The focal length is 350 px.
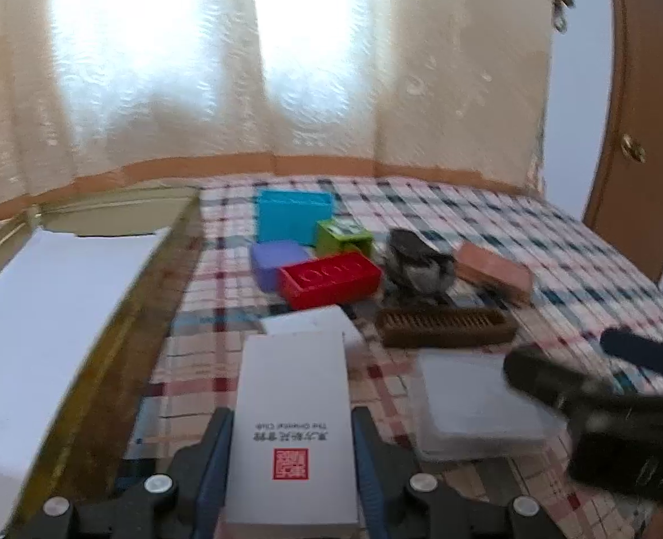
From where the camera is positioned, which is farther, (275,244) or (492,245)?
(492,245)

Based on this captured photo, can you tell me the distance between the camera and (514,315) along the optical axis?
250 millimetres

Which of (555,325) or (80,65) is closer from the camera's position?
(555,325)

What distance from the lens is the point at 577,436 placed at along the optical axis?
7.3 cm

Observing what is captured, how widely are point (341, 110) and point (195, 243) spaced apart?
29.3cm

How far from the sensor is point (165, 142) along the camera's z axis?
0.422m

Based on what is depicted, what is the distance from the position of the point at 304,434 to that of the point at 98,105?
464 mm

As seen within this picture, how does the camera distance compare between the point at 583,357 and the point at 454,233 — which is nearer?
the point at 583,357

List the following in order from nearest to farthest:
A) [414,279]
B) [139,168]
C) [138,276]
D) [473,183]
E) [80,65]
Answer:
[138,276]
[414,279]
[80,65]
[139,168]
[473,183]

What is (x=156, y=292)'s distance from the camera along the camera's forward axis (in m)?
0.177

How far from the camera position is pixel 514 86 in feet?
1.502

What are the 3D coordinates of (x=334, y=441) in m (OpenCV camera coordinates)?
(0.002, 0.054, 0.101)

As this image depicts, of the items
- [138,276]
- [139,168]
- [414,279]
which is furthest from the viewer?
[139,168]

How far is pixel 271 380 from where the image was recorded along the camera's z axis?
119 mm

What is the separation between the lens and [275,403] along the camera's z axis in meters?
0.111

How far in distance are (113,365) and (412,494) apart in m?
0.125

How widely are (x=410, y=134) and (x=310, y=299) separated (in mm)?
377

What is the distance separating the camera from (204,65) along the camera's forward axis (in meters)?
0.365

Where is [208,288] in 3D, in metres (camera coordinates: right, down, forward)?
(-0.088, 0.012, 0.239)

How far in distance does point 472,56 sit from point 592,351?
424 millimetres

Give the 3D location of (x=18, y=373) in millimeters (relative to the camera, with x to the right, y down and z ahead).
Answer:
(-184, 53, 139)

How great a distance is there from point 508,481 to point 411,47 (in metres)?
0.499

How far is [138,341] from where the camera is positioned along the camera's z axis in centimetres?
14.9
